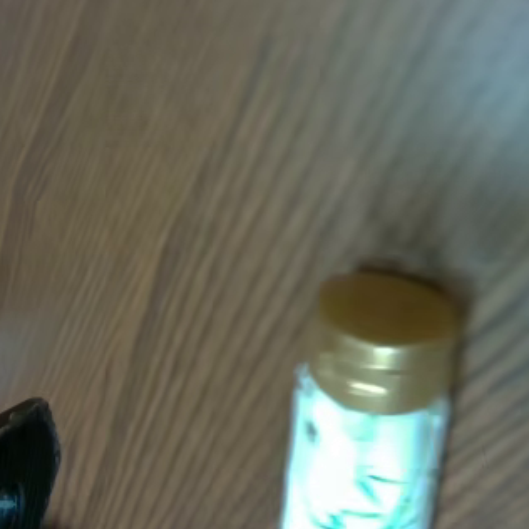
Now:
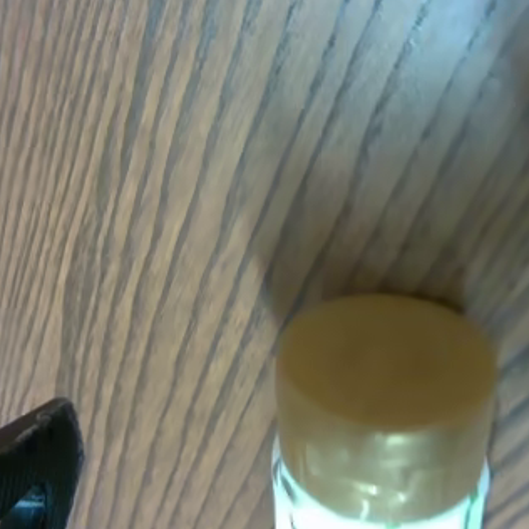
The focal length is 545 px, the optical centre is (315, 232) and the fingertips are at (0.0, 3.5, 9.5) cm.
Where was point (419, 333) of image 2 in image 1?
[407, 299]
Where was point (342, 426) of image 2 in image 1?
[346, 340]
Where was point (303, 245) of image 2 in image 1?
[341, 234]
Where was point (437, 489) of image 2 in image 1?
[403, 391]
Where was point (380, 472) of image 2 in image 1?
[369, 373]
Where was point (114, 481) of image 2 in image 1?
[172, 410]
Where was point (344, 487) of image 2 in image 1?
[345, 384]
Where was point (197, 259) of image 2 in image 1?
[261, 241]
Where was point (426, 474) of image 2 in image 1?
[396, 378]
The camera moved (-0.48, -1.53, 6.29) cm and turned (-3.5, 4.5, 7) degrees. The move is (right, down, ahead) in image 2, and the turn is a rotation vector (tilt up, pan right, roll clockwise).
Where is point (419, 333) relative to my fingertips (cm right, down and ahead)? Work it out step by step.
Match in image 1: (407, 299)
Lens distortion: small
Corrected for the turn = (407, 299) rotated by (3.5, -4.5, -7) degrees = (369, 256)
Disparity in y = 256 - 333 = -77 px
Pixels from centre = 256 - 232 = 24 px
Depth = (focal length * move down - pixels from centre * move ahead) / disparity = (545 * (-1.53) - 24 * 6.29) / (-77) = (-833.85 - 150.96) / (-77) = -984.81 / (-77) = 12.8 cm
Right of the camera = (x - centre x) * depth / focal length = (419 - 315) * 12.8 / 545 = 2.4 cm
Down from the camera = (y - centre y) * depth / focal length = (333 - 232) * 12.8 / 545 = 2.4 cm
From the fingertips = (right, down, depth) - fingertips = (2.4, 2.4, 12.8) - (0.0, 3.5, 9.5) = (2.4, -1.1, 3.3) cm
Would the fingertips close on that exact spot? no
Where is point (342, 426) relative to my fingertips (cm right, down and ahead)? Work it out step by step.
Match in image 1: (346, 340)
Lens distortion: small
Corrected for the turn = (346, 340) rotated by (3.5, -4.5, -7) degrees = (314, 304)
Disparity in y = 304 - 426 = -122 px
Pixels from centre = 304 - 232 = 72 px
Depth = (focal length * move down - pixels from centre * move ahead) / disparity = (545 * (-1.53) - 72 * 6.29) / (-122) = (-833.85 - 452.88) / (-122) = -1286.73 / (-122) = 10.5 cm
Right of the camera = (x - centre x) * depth / focal length = (342 - 315) * 10.5 / 545 = 0.5 cm
Down from the camera = (y - centre y) * depth / focal length = (426 - 232) * 10.5 / 545 = 3.7 cm
From the fingertips = (right, down, depth) - fingertips = (0.5, 3.7, 10.5) - (0.0, 3.5, 9.5) = (0.5, 0.2, 1.0) cm
Would the fingertips close on that exact spot? maybe
